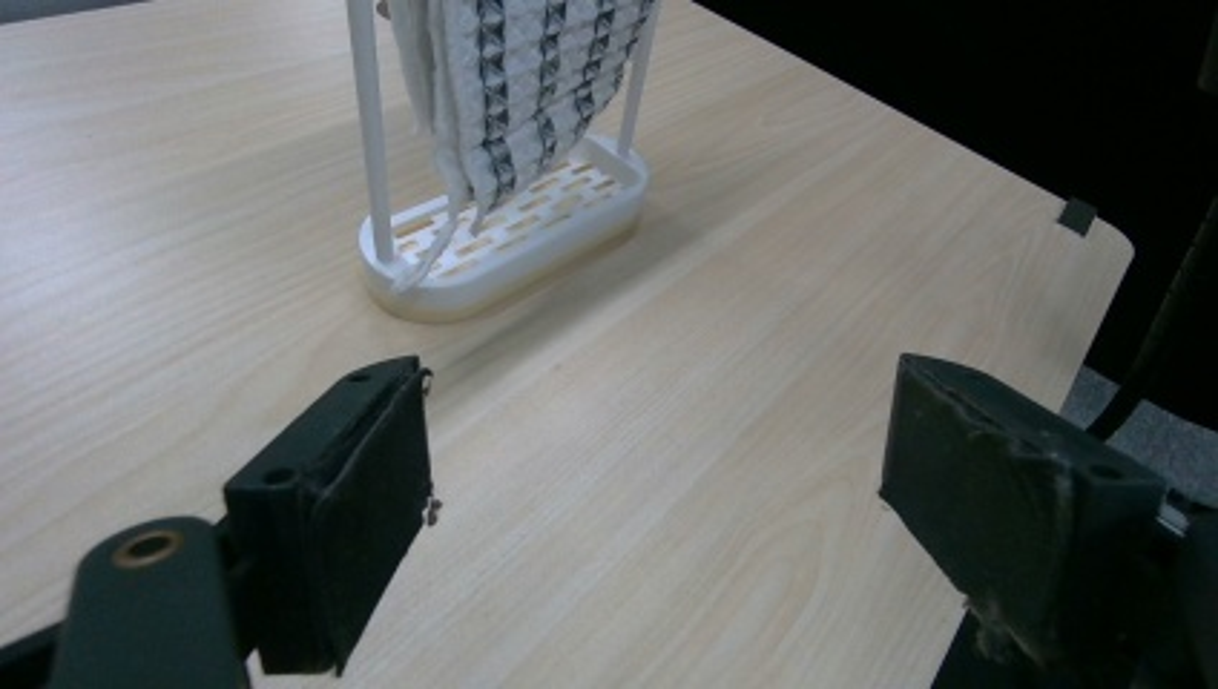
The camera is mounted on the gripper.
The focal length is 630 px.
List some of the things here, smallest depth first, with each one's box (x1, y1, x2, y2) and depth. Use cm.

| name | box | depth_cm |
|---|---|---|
| white patterned cloth | [388, 0, 655, 258] | 21.9 |
| white plastic rack | [348, 0, 661, 322] | 34.6 |

